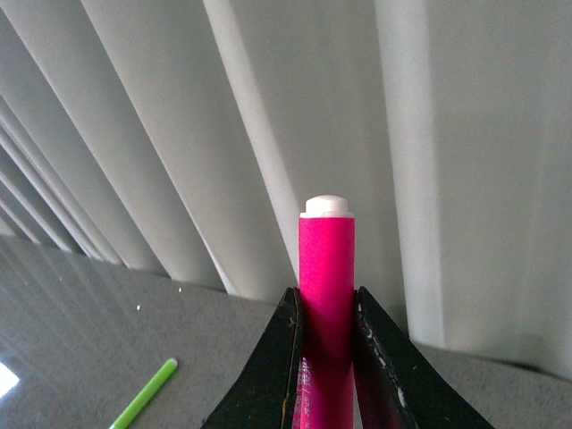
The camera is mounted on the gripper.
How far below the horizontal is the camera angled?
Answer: About 31°.
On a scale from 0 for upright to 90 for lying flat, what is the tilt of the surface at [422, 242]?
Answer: About 4°.
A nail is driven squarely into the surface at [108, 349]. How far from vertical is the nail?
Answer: About 0°.
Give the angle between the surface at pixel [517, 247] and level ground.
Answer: About 88°.
